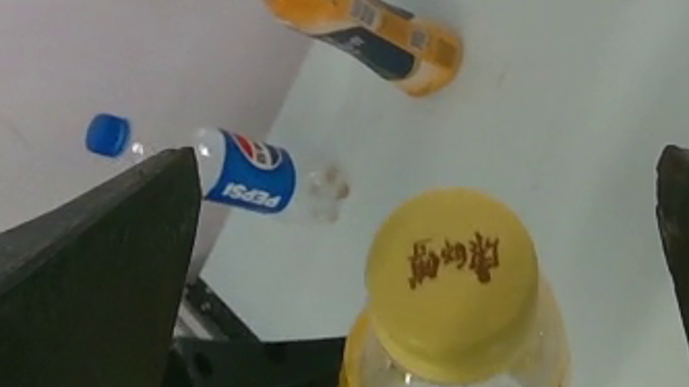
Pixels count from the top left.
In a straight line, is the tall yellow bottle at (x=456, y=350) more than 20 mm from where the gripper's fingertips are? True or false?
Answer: true
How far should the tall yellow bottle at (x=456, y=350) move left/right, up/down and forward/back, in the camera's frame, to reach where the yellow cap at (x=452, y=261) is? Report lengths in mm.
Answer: left by 1 mm, up by 13 mm and forward by 6 mm
